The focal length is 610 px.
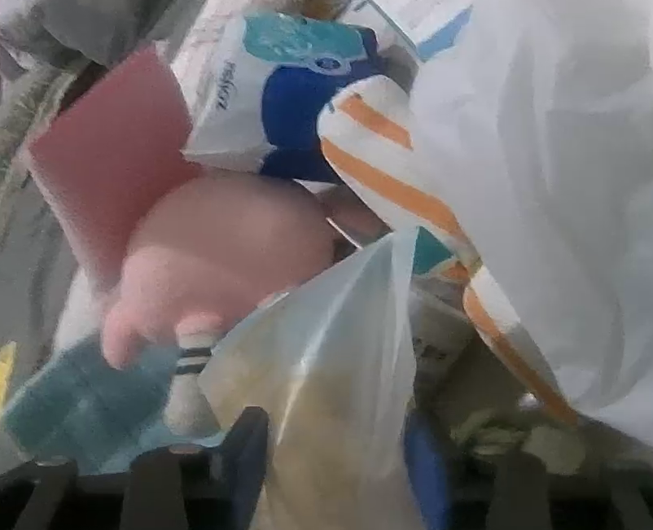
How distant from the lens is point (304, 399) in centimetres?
13.2

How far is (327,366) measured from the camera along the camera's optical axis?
13.3 cm

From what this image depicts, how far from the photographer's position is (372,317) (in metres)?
0.14

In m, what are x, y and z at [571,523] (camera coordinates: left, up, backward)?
(-0.038, -0.039, -0.082)

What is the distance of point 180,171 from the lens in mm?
281

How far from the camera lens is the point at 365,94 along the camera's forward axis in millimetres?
208

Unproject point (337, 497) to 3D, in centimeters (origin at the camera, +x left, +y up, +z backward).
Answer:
(-0.2, -5.2, -12.9)

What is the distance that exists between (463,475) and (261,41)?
253 mm

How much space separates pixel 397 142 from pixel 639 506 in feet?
0.48

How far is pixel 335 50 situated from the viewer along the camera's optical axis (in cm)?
30.1

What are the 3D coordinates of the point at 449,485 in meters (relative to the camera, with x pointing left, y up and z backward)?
(-0.020, -0.035, -0.091)

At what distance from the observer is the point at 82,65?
67.8cm

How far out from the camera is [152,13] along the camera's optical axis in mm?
659

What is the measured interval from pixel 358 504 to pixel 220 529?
48 mm

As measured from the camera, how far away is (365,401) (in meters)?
0.13

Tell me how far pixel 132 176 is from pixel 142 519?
225 mm
